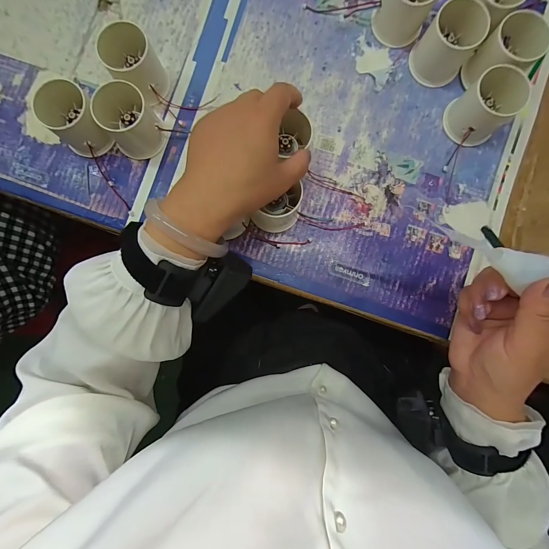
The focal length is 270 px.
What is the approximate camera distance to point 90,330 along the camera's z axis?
206 mm

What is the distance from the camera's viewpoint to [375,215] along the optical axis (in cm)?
30.3

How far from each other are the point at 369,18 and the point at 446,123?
14.6 cm

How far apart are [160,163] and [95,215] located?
3.64 inches

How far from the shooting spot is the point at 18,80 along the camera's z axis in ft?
1.03

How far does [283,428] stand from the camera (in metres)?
0.23

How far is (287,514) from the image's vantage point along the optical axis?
173mm

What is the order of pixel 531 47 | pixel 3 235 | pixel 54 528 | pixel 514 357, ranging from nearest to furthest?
pixel 54 528, pixel 514 357, pixel 531 47, pixel 3 235

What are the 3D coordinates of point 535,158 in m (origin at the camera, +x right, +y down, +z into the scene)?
(0.291, -0.129, 0.306)

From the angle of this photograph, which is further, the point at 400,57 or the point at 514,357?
the point at 400,57

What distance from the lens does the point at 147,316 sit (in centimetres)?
21.5

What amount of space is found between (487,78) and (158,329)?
0.41 meters

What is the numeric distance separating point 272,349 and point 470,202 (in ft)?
0.93

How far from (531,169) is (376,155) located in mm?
173

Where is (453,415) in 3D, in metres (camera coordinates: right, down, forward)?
(0.169, 0.133, 0.259)

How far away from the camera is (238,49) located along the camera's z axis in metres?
0.31

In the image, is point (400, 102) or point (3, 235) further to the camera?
point (3, 235)

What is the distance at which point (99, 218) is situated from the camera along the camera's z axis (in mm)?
303

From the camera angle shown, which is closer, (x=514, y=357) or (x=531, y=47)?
(x=514, y=357)

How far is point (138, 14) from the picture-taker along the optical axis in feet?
1.04

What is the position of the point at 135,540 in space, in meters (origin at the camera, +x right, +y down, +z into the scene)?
(-0.072, 0.138, 0.142)

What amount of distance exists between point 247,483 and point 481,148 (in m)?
0.40

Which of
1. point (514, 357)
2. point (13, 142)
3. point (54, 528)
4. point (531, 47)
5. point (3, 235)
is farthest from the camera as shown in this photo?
point (3, 235)
